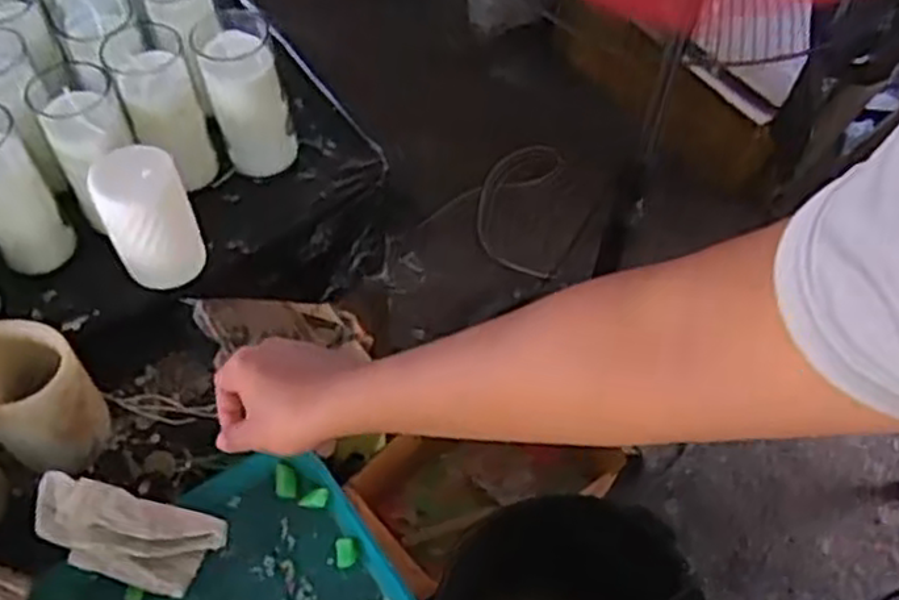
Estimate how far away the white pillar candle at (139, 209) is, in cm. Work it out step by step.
Edge pixels: (119, 147), (176, 291)
True span ~ 13.1 cm
Span in pixels = sqrt((176 - 119)**2 + (291 - 147)**2) = 155 px
Focal length ~ 880 px
Distance = focal length * true span / span in pixels = 880 * 13.1 / 155 = 74.4 cm
